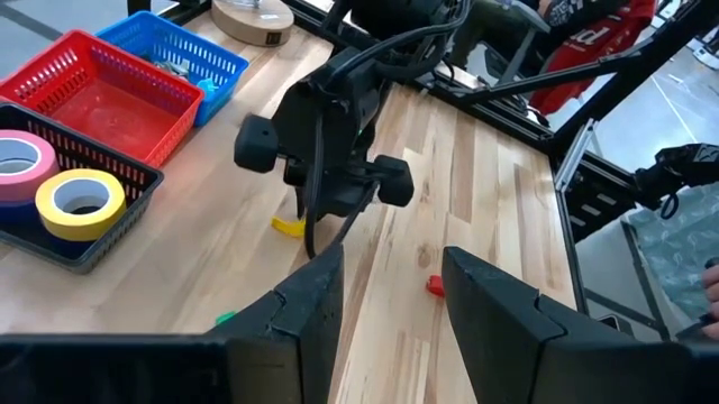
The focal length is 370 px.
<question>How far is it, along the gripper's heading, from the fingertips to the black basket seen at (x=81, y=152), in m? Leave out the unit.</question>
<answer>0.241</answer>
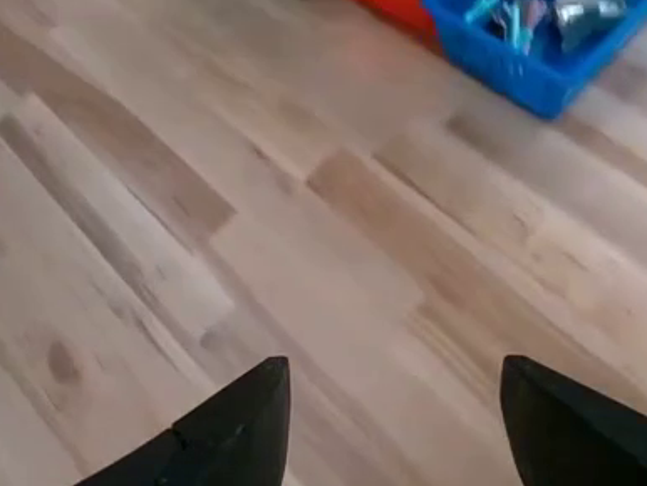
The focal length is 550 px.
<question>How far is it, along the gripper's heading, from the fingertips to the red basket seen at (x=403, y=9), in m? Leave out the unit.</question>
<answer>0.325</answer>
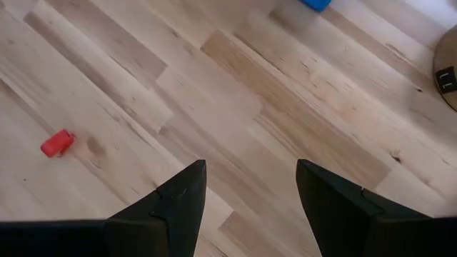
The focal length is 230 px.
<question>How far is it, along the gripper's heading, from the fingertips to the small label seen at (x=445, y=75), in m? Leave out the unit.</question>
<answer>0.173</answer>
